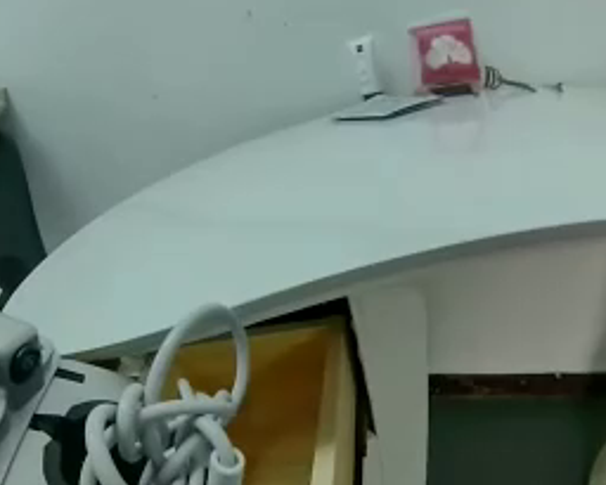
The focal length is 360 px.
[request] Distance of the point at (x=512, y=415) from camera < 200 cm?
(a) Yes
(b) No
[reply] a
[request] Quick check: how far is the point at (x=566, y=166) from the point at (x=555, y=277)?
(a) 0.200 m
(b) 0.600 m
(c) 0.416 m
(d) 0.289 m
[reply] b
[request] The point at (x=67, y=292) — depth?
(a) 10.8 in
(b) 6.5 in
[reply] a
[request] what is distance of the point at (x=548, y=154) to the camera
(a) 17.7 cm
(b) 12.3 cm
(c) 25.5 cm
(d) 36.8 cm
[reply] c
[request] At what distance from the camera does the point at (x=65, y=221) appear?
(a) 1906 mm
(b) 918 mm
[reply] b
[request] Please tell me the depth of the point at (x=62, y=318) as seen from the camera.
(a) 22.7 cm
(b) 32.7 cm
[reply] a
